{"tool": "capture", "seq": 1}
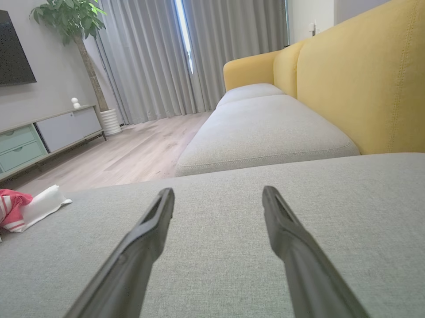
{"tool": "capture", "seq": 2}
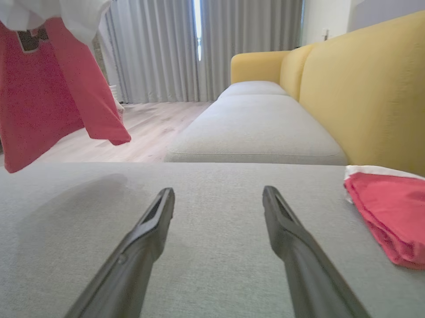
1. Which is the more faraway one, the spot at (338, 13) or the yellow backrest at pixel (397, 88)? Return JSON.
{"result": "spot at (338, 13)"}
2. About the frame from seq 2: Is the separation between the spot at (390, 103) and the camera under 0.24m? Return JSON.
{"result": false}
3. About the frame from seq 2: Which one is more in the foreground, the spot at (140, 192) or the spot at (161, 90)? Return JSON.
{"result": "spot at (140, 192)"}
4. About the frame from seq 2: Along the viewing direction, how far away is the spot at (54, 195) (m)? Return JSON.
{"result_m": 0.37}
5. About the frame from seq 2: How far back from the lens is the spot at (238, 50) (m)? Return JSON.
{"result_m": 3.45}
